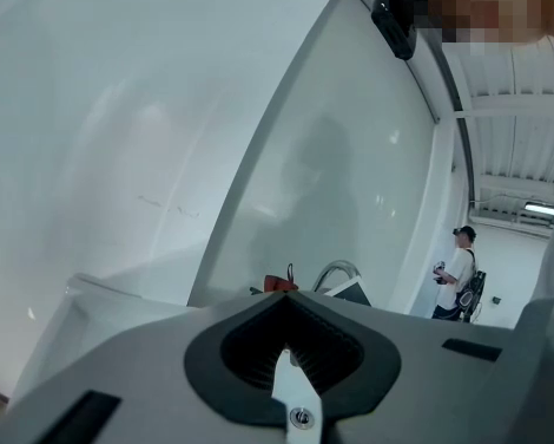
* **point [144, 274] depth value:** 30.0 cm.
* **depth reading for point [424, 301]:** 144.9 cm.
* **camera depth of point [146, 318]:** 28.8 cm.
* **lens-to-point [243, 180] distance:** 51.3 cm.
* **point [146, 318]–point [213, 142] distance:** 37.2 cm.
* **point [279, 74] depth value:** 33.7 cm.
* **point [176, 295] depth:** 33.9 cm.
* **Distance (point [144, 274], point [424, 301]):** 225.2 cm.
